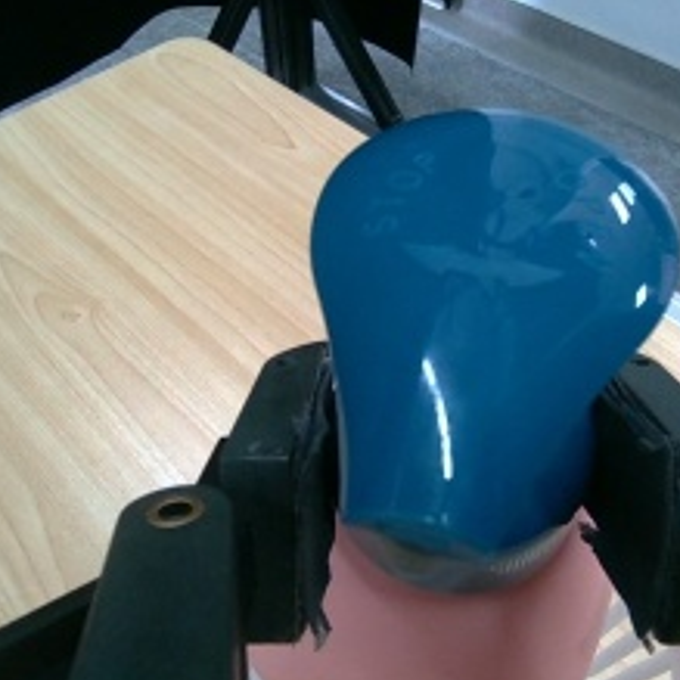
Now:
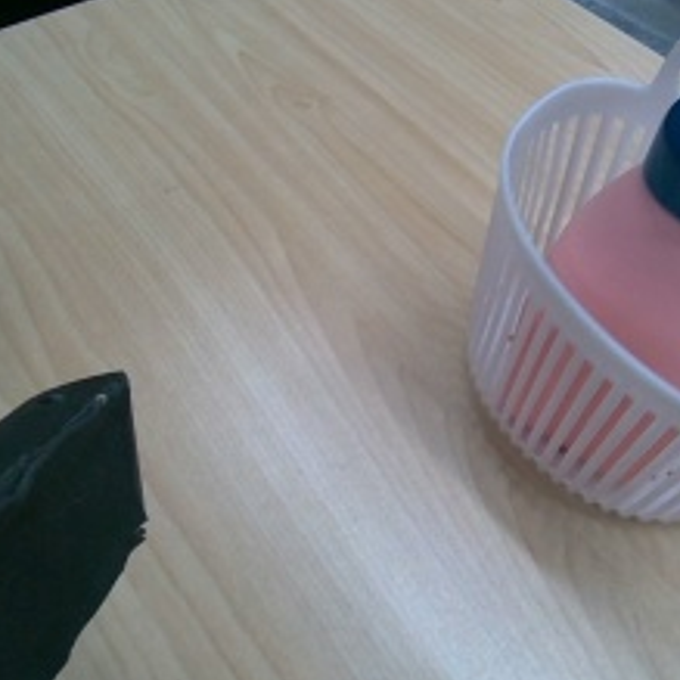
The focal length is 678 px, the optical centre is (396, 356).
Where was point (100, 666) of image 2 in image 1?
out of view
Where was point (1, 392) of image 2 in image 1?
out of view
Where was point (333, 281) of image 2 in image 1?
[98, 555]
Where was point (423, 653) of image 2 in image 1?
out of view
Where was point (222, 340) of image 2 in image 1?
out of view
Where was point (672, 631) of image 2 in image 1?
out of view
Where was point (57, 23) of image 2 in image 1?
out of view
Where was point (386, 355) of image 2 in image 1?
hidden
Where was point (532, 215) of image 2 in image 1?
hidden
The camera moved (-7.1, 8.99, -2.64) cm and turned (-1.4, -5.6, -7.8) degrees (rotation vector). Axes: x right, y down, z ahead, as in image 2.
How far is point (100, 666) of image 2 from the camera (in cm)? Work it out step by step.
Same point in image 1: out of view, so can't triangulate
Estimated depth ≈ 21.1 cm
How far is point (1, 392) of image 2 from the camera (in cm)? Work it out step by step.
Same point in image 1: out of view, so can't triangulate
Estimated depth ≈ 26.4 cm
